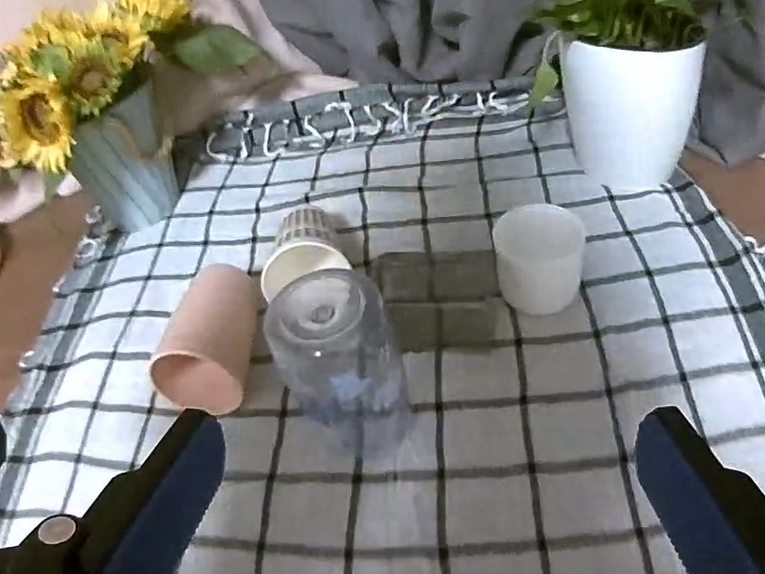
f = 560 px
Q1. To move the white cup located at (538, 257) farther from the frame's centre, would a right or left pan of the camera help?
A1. left

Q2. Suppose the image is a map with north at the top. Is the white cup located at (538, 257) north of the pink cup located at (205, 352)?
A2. yes

